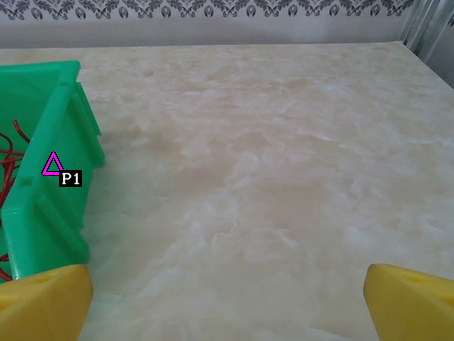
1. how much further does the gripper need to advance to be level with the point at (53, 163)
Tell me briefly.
The along-axis distance from the fingertips to the point at (53, 163) works out to 7.1 cm.
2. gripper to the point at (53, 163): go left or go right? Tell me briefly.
With respect to the fingers, the point at (53, 163) is located on the left.
